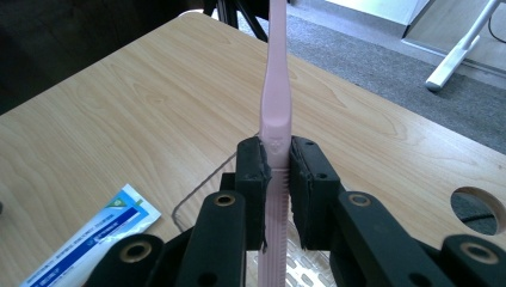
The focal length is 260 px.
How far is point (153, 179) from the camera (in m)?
0.30
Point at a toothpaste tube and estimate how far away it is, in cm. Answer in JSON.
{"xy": [129, 214], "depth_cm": 26.5}
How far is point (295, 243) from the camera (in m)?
0.25
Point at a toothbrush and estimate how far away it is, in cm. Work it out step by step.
Position in the image: (275, 134)
Edges: (261, 143), (290, 143)
Size in the image = 290 - 261 = 29 px
Physical size ≈ 1.1 cm
Distance from the camera = focal length × physical size / size in the image = 260 × 1.1 / 29 = 9.9 cm
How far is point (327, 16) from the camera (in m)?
1.54
